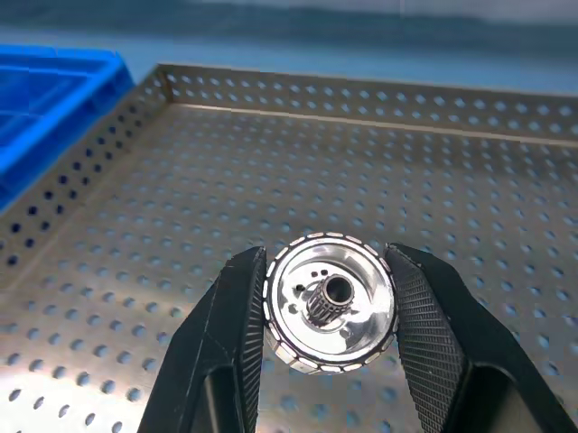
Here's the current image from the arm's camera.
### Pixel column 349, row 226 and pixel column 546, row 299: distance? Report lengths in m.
0.133 meters

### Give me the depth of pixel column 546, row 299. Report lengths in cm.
22.1 centimeters

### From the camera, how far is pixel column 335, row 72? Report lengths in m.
0.406 meters

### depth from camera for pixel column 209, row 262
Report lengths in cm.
24.8 centimeters

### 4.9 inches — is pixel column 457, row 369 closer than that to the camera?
yes

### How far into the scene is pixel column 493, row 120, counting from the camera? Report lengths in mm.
309 millimeters

